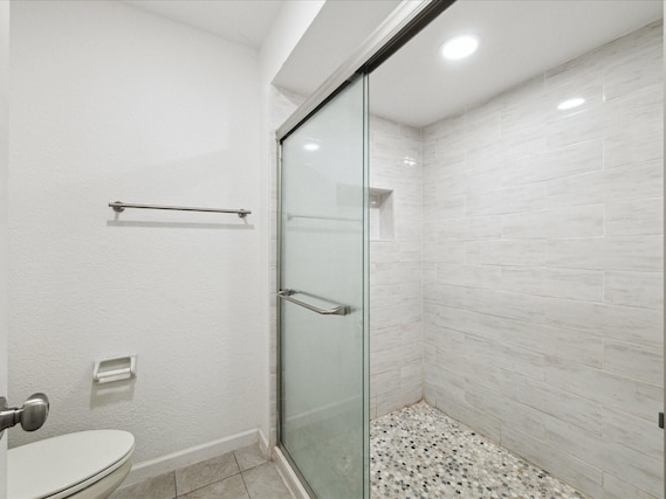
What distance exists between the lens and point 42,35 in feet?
3.90

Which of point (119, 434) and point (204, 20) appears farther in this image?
point (204, 20)

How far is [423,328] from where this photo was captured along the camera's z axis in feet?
7.35

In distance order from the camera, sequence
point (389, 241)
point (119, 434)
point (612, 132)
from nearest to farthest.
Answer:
1. point (119, 434)
2. point (612, 132)
3. point (389, 241)

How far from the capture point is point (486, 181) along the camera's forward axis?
1856 millimetres

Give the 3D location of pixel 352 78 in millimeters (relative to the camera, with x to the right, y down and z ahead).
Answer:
(68, -601, 1001)

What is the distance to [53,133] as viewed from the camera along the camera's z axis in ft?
3.93

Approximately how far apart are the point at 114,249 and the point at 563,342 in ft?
7.43

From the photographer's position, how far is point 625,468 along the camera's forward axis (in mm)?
1276

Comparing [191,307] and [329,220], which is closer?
[329,220]

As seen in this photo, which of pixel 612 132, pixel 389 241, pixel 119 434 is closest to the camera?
pixel 119 434

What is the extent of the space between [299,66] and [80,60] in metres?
1.00

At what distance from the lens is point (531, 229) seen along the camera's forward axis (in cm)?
163

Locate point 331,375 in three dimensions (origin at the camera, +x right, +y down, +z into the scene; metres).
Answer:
(-0.01, 0.50, 1.12)

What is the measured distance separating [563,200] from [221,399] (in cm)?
210

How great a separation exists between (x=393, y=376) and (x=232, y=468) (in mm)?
1173

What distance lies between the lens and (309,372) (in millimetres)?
1294

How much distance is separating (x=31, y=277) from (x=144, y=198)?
556 mm

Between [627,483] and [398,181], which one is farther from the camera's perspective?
[398,181]

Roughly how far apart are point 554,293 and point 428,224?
0.91 metres

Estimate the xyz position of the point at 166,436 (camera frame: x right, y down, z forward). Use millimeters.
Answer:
(-848, 953, 1413)

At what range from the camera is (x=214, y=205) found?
5.07 ft

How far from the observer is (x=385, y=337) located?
2.06 meters
